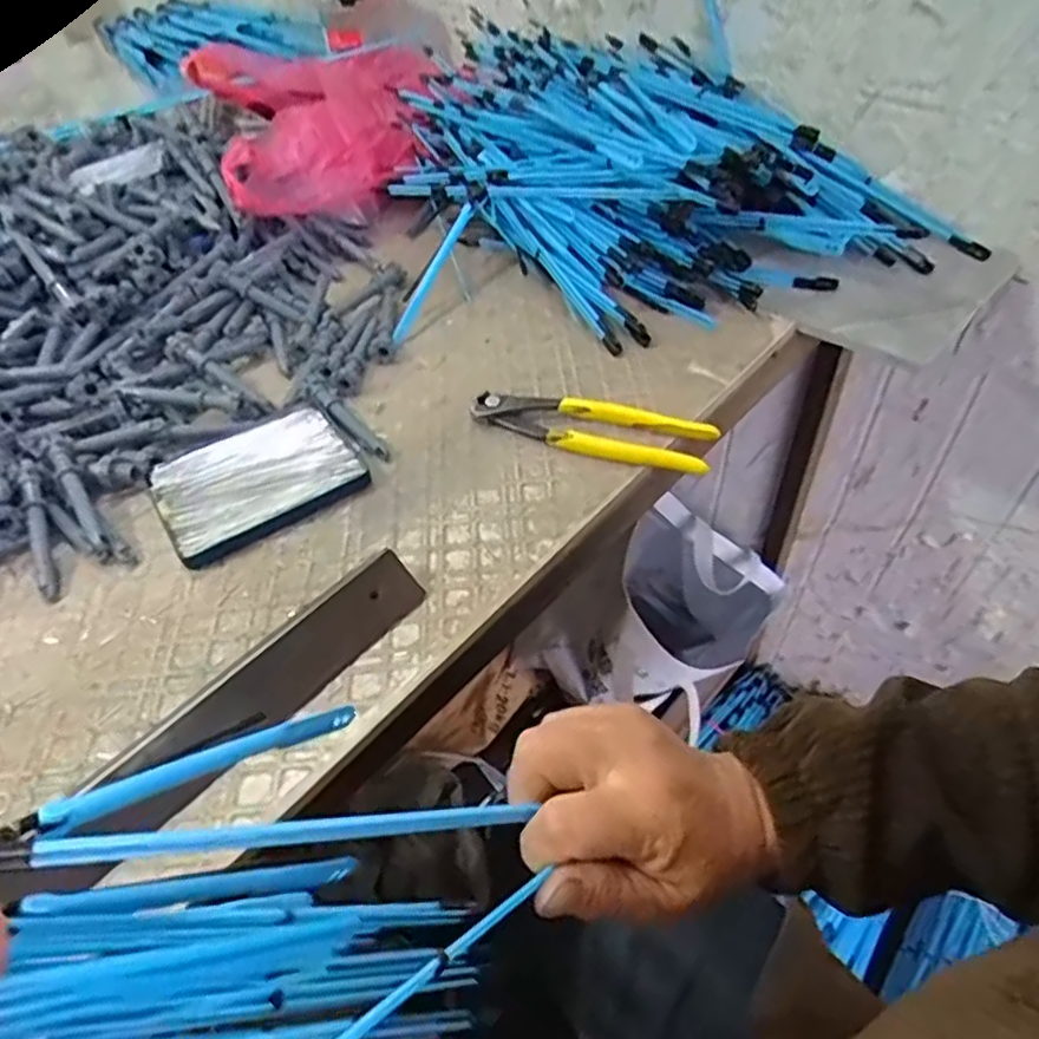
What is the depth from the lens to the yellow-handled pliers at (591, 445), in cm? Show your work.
Edge pixels: (471, 409), (704, 461)
Real span parallel to the image plane ≈ 16.1 cm
Apparent span = sqrt((704 - 471)^2 + (461 - 409)^2) = 239 px
Focal length ≈ 750 px
Distance from the camera = focal length * real span / apparent span = 750 * 16.1 / 239 = 50.5 cm
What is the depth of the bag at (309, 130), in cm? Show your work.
Edge pixels: (182, 71), (438, 71)
Real span parallel to the image plane ≈ 25.6 cm
Apparent span = 438 - 182 = 256 px
Distance from the camera = focal length * real span / apparent span = 750 * 25.6 / 256 = 75.0 cm
